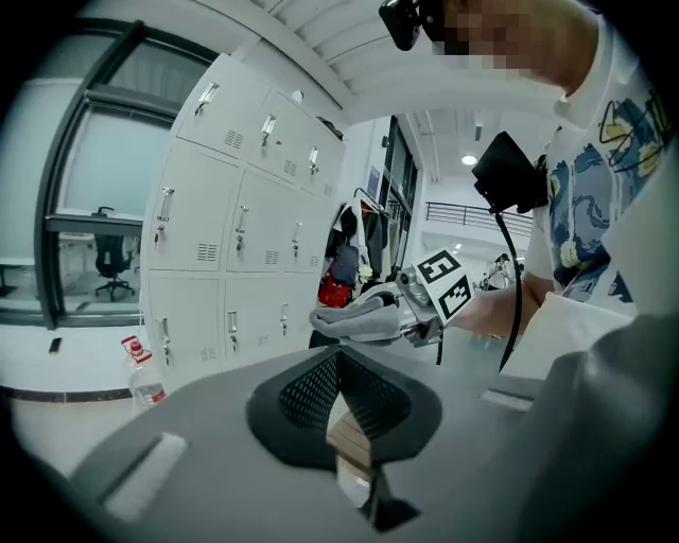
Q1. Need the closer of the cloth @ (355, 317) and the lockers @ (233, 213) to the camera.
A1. cloth

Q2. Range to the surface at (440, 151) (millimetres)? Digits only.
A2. 3619

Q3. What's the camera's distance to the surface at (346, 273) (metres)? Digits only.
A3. 1.319

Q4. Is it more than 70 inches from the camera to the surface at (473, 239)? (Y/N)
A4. Y

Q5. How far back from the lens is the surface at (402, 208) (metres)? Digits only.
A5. 4.083

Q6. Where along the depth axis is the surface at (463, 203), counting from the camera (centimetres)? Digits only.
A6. 427.7

